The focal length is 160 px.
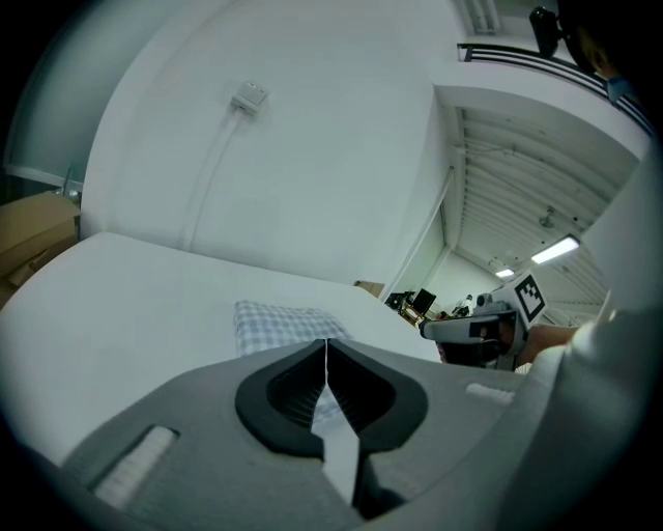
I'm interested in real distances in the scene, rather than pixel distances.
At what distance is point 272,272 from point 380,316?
0.458m

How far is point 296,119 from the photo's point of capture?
0.410 meters

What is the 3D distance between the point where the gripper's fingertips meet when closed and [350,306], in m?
0.488

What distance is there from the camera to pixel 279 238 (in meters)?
0.602

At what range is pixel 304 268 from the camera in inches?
30.27

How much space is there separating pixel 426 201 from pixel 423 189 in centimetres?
23.6

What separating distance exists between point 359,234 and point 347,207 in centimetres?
22.5

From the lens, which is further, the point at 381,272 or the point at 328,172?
the point at 381,272

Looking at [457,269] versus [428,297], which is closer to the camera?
[428,297]

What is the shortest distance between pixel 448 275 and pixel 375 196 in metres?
4.888

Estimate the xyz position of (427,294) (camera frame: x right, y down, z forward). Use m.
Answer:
(2.278, 0.735, 3.269)

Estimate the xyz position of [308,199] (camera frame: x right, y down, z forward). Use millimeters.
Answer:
(-85, -252, 601)

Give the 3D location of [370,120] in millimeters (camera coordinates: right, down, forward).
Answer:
(190, -658, 568)

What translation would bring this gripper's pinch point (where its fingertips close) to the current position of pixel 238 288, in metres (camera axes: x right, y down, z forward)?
(-0.234, 0.013, 0.248)

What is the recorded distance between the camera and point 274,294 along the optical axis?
41.8 centimetres

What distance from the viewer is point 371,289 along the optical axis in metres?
1.480

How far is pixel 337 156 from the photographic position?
578 mm

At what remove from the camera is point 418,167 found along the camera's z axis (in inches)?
39.94

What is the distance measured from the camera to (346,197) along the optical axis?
724mm

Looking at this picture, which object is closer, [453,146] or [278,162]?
[278,162]

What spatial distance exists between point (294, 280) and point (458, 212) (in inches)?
130.74

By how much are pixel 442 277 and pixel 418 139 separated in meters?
4.733

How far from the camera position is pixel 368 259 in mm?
1160

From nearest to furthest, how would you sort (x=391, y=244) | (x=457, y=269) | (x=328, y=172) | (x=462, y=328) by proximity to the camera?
(x=462, y=328) < (x=328, y=172) < (x=391, y=244) < (x=457, y=269)

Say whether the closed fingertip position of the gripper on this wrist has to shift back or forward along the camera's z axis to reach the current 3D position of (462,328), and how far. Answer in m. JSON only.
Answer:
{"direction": "forward", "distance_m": 0.044}

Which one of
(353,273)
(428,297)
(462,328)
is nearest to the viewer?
(462,328)

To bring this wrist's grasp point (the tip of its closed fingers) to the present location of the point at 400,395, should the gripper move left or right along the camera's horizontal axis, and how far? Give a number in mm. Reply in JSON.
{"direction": "right", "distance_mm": 18}
